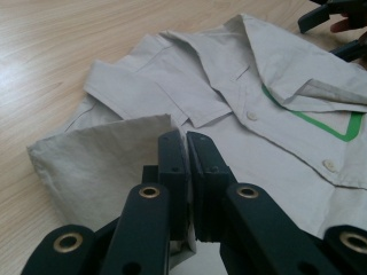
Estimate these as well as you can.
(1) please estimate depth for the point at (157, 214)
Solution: Roughly 6.3cm.
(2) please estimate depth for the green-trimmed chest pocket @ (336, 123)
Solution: Roughly 26.6cm.
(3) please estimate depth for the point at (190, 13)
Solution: Roughly 37.4cm.
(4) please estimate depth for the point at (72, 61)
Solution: Roughly 25.0cm.
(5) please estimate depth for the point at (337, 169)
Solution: Roughly 22.0cm.
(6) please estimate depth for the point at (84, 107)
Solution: Roughly 20.6cm.
